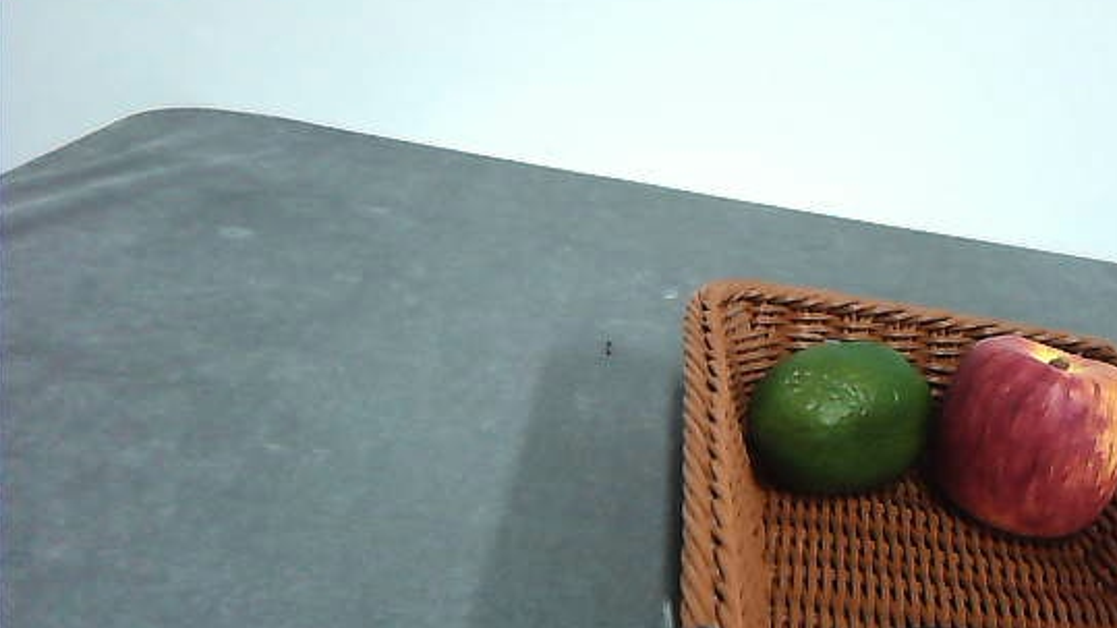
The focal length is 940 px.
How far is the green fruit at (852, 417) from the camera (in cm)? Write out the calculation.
Actual span ~ 6.9 cm
Edges: (749, 417), (927, 417)
Span in the image = 927 - 749 = 178 px
Distance from the camera = focal length * actual span / span in the image = 940 * 6.9 / 178 = 36.4 cm
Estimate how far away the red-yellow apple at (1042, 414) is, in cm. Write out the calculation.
Actual span ~ 6.8 cm
Edges: (1008, 529), (1062, 352)
Span in the image = sqrt((1062 - 1008)**2 + (529 - 352)**2) = 185 px
Distance from the camera = focal length * actual span / span in the image = 940 * 6.8 / 185 = 34.6 cm
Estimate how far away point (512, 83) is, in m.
0.682
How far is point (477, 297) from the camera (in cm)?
49.8
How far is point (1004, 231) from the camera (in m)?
0.738
